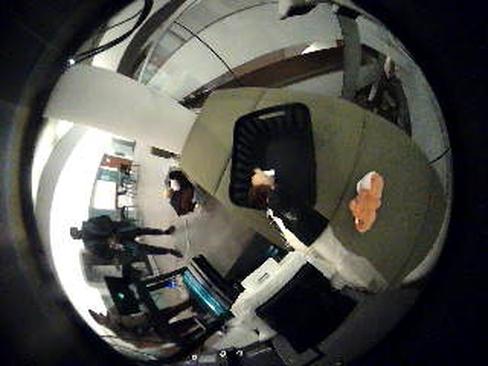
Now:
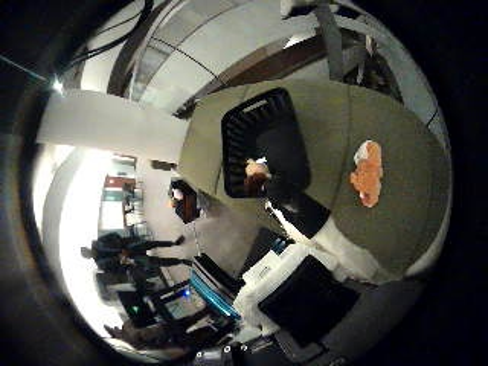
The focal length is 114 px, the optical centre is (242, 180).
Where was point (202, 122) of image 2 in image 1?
[212, 119]
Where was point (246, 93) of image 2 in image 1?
[262, 99]
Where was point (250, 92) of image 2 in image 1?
[268, 98]
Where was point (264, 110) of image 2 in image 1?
[280, 121]
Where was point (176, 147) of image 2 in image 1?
[180, 138]
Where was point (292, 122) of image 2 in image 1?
[304, 139]
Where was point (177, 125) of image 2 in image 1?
[185, 117]
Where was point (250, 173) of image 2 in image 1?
[257, 183]
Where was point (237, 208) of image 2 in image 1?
[236, 212]
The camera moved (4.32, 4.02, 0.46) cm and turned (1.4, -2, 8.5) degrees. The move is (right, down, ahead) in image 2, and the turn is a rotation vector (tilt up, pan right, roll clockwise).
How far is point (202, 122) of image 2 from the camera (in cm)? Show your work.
Match in image 1: (212, 119)
Lens distortion: too large to triangulate
Depth ≈ 82.2 cm
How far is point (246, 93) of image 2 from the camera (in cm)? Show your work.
Match in image 1: (262, 99)
Lens distortion: too large to triangulate
Depth ≈ 59.7 cm
